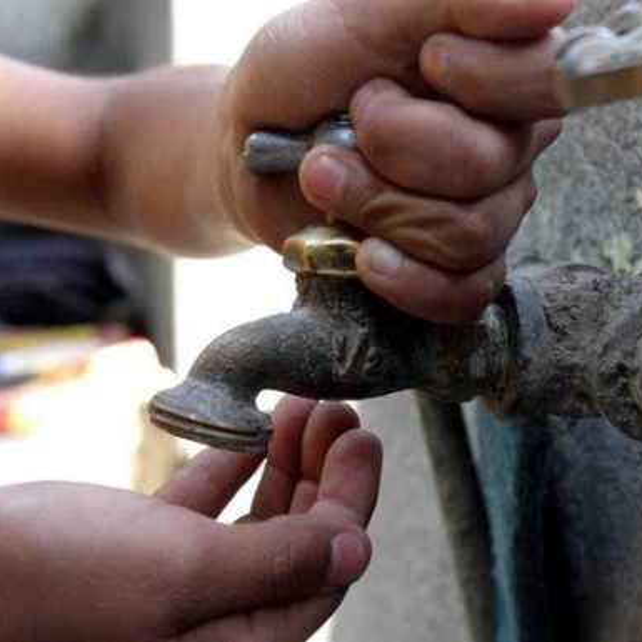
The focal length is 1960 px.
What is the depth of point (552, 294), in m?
0.49
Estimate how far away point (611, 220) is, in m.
0.56
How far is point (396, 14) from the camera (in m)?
0.46
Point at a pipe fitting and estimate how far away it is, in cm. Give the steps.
Pixel: (331, 361)
Edges: (150, 404), (507, 327)
Span in the image = sqrt((507 - 150)^2 + (404 - 327)^2) = 365 px
True span: about 8.5 cm
Distance = focal length * true span / span in the image = 1960 * 8.5 / 365 = 45.6 cm
